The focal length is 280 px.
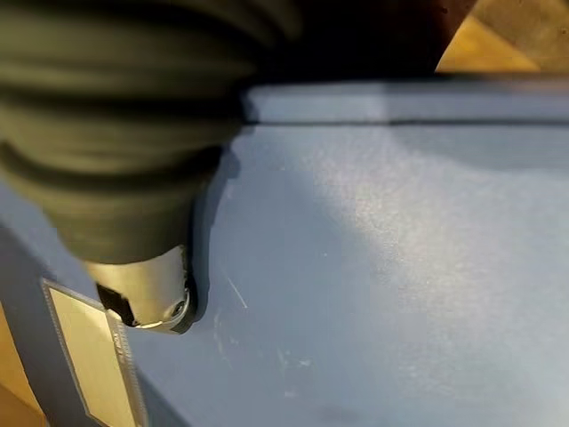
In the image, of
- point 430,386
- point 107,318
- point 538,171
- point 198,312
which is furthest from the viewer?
point 107,318

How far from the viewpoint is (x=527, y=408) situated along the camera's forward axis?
0.250ft

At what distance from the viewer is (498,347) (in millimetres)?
73

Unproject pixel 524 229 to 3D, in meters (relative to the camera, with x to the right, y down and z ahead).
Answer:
(0.061, 0.001, 0.068)

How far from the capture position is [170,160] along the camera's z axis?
2.89 inches

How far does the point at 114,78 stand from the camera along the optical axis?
0.062 metres

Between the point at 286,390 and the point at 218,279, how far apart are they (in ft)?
0.169

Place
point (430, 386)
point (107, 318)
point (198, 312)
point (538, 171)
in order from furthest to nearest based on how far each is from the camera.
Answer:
point (107, 318)
point (198, 312)
point (430, 386)
point (538, 171)

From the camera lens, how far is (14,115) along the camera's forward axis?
0.067 m

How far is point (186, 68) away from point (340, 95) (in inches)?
1.62

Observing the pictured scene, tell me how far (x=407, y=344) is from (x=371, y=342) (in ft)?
0.033

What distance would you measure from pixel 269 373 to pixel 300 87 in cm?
10.1

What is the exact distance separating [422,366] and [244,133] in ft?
0.282

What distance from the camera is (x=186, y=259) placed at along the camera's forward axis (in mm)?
102

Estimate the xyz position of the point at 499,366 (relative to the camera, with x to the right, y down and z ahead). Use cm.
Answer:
(6.1, 3.7, 7.5)

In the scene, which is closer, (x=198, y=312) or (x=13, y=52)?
(x=13, y=52)

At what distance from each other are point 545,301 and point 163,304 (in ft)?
0.368

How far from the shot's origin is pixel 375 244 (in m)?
0.076

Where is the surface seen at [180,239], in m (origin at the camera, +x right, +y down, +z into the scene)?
(-0.031, 0.004, 0.094)

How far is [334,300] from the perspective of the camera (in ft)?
0.282

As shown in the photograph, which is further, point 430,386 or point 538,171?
point 430,386

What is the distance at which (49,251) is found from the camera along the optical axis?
170mm
